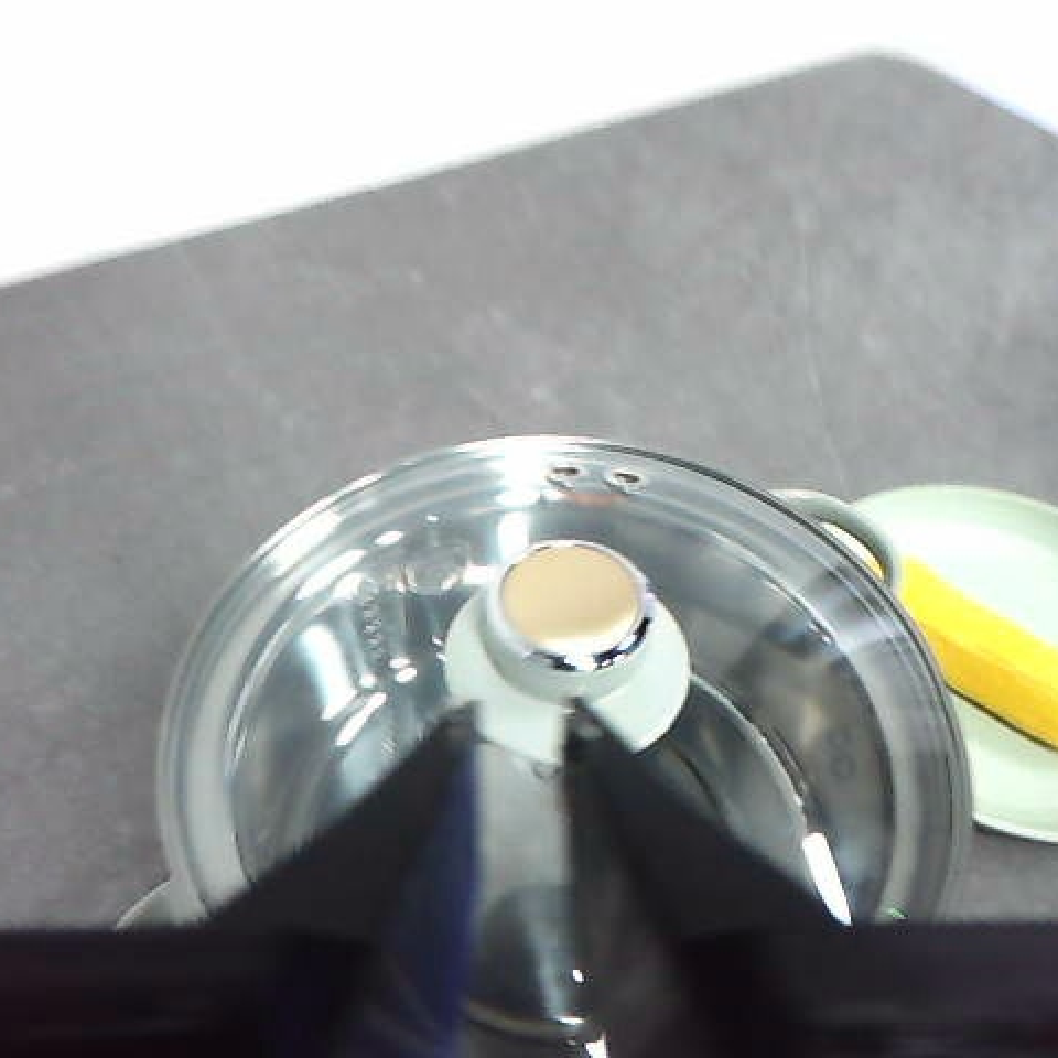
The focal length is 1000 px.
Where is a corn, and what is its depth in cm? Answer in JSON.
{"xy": [997, 662], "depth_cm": 44.2}
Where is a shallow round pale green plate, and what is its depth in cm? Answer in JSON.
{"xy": [1017, 552], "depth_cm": 53.3}
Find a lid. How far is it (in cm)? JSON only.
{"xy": [516, 574], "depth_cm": 27.3}
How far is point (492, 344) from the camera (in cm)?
66.4
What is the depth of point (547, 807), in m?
0.285
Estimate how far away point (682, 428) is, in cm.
60.9
